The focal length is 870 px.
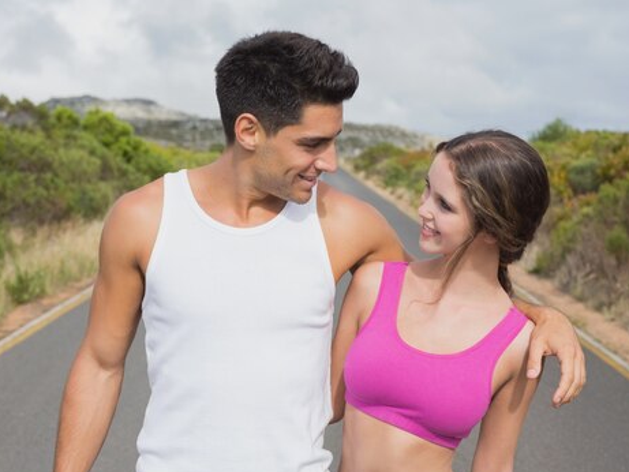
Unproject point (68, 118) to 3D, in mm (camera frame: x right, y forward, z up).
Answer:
(-10017, 35969, 4813)

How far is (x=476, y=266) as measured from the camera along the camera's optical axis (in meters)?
2.38

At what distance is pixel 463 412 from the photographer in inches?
85.6

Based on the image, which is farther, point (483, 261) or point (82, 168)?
point (82, 168)

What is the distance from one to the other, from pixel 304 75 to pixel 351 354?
0.72 meters

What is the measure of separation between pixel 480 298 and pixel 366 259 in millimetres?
328

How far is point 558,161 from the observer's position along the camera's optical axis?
84.0 ft

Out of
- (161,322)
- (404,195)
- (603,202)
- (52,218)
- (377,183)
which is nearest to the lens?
(161,322)

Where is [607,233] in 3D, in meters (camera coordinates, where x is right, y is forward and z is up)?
(4.72, 13.98, 0.03)

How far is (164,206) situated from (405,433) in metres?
0.84

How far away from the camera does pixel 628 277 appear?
1290cm

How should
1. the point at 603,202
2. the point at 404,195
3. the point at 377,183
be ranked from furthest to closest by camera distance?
the point at 377,183
the point at 404,195
the point at 603,202

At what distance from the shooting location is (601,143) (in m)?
25.7

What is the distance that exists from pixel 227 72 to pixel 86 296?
1088 cm

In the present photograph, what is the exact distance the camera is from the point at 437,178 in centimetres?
230

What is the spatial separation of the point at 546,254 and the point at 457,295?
47.5 ft

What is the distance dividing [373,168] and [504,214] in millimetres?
63712

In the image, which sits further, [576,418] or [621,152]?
[621,152]

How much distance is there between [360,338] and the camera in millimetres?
2286

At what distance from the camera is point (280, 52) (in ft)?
7.23

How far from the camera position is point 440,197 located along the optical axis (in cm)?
229

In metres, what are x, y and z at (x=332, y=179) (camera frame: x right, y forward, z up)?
(1.04, 51.15, 3.31)

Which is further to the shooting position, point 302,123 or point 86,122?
point 86,122
